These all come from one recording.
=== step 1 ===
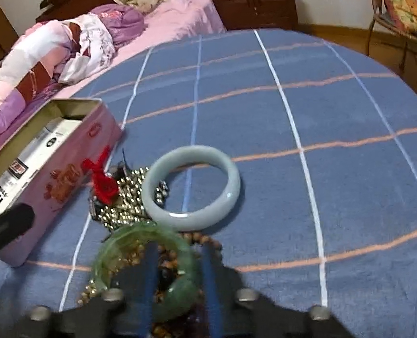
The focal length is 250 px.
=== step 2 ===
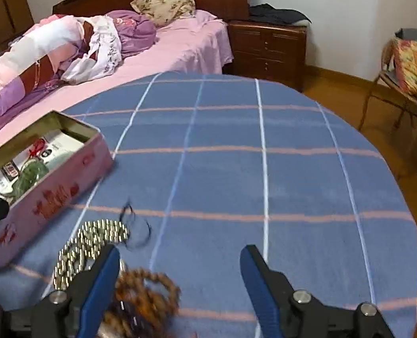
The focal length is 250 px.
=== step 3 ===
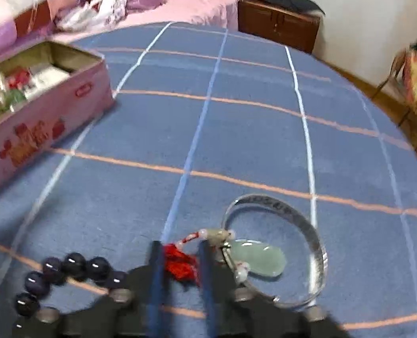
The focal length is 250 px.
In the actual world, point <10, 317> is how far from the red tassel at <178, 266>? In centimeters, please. 11 cm
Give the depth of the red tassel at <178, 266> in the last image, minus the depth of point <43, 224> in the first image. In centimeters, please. -8 cm
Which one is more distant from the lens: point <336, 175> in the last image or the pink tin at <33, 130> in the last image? point <336, 175> in the last image
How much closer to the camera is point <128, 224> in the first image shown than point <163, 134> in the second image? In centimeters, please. 14 cm
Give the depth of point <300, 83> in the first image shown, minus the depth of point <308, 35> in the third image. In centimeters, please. -105 cm
